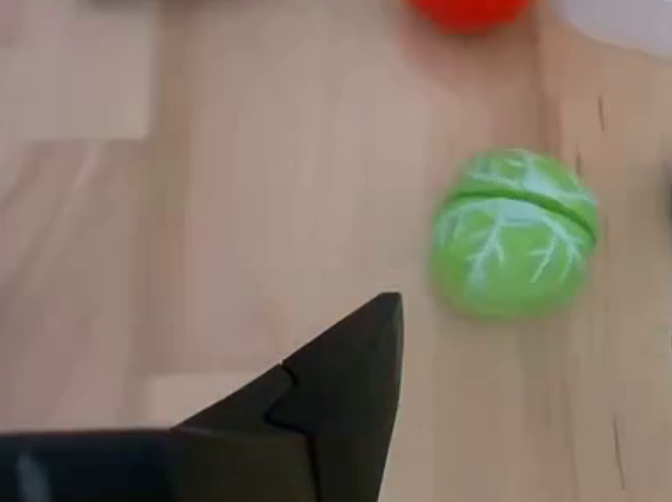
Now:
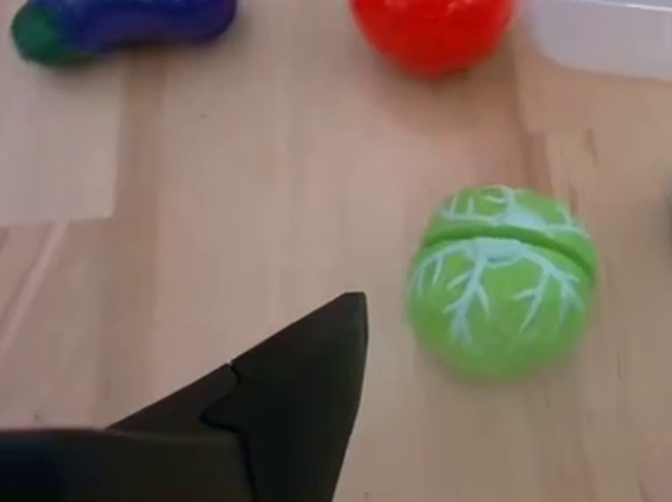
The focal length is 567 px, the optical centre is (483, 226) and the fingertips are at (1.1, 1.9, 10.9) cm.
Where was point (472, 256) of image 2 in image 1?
[493, 215]
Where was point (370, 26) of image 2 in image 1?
out of view
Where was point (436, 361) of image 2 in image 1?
[455, 303]
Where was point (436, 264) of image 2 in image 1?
[459, 218]
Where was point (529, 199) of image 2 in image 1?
[547, 165]
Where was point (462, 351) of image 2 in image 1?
[477, 296]
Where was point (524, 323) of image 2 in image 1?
[533, 277]
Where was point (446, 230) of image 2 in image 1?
[471, 188]
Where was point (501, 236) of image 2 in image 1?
[520, 199]
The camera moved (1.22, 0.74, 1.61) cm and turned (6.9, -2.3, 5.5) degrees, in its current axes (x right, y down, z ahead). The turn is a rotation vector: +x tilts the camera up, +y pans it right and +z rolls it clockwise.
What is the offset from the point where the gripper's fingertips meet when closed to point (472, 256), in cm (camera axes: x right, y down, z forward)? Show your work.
In image 1: (493, 215)
Lens distortion: small
Corrected for the turn = (493, 215) rotated by (-6.9, 2.3, -5.5) degrees = (518, 281)
Parallax in x = 518 − 472 = 46 px
Pixels from centre = 518 − 483 = 35 px
Depth = (focal length × move right − pixels from centre × move ahead) ÷ parallax = (567 × 1.22 − 35 × 1.61) ÷ 46 = (691.74 − 56.35) ÷ 46 = 635.39 ÷ 46 = 13.8 cm
Right of the camera = (x − centre x) × depth ÷ focal length = (472 − 483) × 13.8 ÷ 567 = -0.3 cm
Down from the camera = (y − centre y) × depth ÷ focal length = (256 − 226) × 13.8 ÷ 567 = 0.7 cm
Offset = (right, down, depth) − fingertips = (-0.3, 0.7, 13.8) − (1.1, 1.9, 10.9) = (-1.4, -1.2, 2.9) cm
Between the fingers? no
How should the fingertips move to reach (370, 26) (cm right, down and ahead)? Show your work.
In image 1: out of view, so can't triangulate
Depth ≈ 17.5 cm
Right of the camera = (x − centre x) × depth ÷ focal length = (370 − 483) × 17.5 ÷ 567 = -3.5 cm
Down from the camera = (y − centre y) × depth ÷ focal length = (26 − 226) × 17.5 ÷ 567 = -6.2 cm
Offset = (right, down, depth) − fingertips = (-3.5, -6.2, 17.5) − (1.1, 1.9, 10.9) = (-4.6, -8.1, 6.6) cm
Between the fingers? no
